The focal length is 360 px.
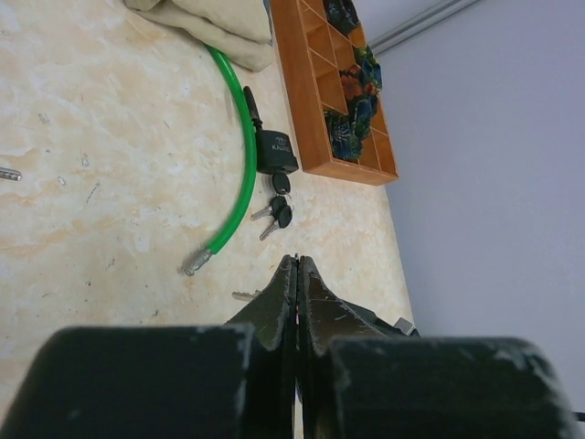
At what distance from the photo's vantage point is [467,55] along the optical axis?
0.723 metres

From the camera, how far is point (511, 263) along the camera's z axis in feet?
2.181

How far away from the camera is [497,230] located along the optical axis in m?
0.680

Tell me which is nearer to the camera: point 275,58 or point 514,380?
point 514,380

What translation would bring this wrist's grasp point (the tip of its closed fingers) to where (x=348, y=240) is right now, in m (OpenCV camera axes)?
(0.082, 0.014, 0.425)

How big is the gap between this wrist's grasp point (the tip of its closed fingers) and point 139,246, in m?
0.192

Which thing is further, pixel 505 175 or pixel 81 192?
pixel 505 175

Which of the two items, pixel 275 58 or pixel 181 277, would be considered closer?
pixel 181 277

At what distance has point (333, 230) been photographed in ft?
1.785

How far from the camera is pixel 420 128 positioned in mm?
773

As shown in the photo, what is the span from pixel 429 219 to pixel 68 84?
0.672 m

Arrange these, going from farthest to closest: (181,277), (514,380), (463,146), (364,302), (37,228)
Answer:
(463,146) > (364,302) > (181,277) > (37,228) > (514,380)

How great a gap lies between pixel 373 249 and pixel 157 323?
432 millimetres

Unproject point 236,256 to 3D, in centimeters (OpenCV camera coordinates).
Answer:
(-6.4, 3.8, 37.4)

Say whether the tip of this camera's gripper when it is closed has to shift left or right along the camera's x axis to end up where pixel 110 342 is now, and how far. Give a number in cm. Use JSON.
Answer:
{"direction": "left", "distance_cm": 2.0}

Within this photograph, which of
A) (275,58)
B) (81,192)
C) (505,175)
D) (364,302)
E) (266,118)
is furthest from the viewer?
(505,175)

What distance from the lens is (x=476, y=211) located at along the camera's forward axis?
703mm

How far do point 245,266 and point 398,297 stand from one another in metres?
0.406

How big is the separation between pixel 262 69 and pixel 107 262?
1.032 feet

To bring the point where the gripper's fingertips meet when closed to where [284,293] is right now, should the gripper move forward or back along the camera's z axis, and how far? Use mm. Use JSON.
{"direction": "back", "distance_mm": 47}

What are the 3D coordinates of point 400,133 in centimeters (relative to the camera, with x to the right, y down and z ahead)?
(23.2, -19.3, 79.9)

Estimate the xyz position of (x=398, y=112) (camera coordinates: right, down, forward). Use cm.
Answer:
(22.8, -24.2, 80.4)

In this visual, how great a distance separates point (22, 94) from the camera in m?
0.247

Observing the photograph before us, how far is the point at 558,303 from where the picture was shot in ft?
2.038

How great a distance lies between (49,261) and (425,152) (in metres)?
0.711

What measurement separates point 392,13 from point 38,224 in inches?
30.53

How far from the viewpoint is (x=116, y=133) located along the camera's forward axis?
29.7 cm
